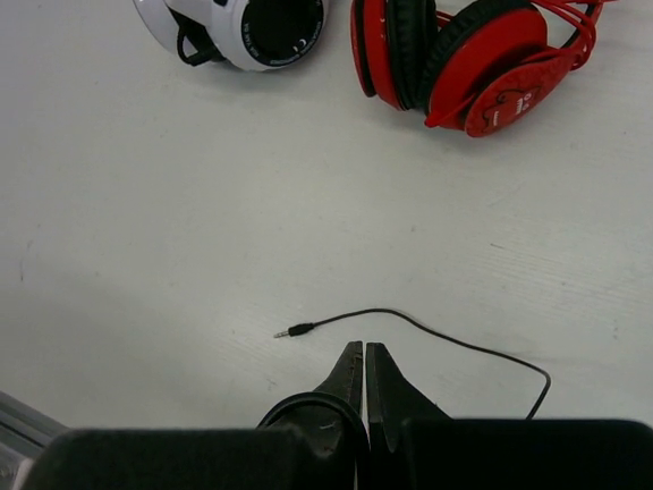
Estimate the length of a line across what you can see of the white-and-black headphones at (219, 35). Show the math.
Actual size: about 12.2 cm
Endpoints: (154, 35), (319, 35)
Size in pixels = 319 - 154 = 165 px
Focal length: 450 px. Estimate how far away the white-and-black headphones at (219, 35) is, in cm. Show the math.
Depth = focal length * actual size / size in pixels = 450 * 12.2 / 165 = 33.3 cm
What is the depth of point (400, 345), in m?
0.333
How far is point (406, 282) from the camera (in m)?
0.334
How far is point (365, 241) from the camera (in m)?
0.346
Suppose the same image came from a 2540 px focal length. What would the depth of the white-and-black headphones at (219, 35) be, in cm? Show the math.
Depth = focal length * actual size / size in pixels = 2540 * 12.2 / 165 = 187.8 cm
